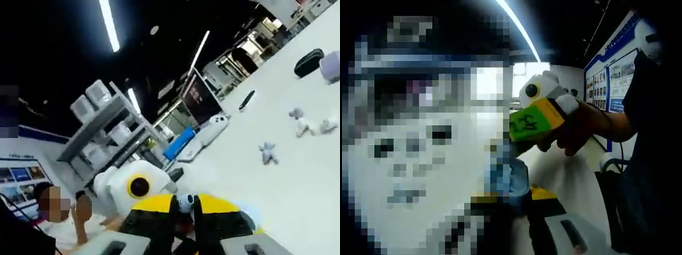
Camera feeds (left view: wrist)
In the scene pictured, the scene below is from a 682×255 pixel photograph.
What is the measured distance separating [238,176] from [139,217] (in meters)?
0.201

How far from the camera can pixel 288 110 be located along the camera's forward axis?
0.777 feet

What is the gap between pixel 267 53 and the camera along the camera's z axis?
4312 mm

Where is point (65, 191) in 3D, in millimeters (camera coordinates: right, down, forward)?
(-1387, 858, 1746)

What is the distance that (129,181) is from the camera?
0.572 feet

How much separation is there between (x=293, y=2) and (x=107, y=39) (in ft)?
15.057

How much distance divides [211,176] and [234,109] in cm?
45.7

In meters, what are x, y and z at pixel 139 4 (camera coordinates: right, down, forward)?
(-0.554, -1.950, 2.088)

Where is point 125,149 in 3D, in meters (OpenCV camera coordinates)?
(-0.661, 0.327, 2.369)

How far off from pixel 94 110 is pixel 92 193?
1291 millimetres

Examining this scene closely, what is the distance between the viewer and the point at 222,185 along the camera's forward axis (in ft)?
0.831

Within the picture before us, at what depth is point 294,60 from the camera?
15.68 inches

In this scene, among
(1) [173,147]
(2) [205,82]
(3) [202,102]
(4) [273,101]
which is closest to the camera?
(4) [273,101]

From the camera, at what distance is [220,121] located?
573 mm

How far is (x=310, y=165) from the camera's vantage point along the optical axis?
4.53 inches

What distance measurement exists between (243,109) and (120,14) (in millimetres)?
2474

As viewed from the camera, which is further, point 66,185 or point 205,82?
point 66,185

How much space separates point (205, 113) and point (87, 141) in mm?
2305

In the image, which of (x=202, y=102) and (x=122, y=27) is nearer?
(x=202, y=102)

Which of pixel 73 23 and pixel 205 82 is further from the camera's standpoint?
pixel 73 23

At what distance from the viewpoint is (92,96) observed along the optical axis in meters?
2.256

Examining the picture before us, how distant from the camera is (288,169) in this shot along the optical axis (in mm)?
144

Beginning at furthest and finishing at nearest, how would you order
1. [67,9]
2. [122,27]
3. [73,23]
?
[122,27], [73,23], [67,9]
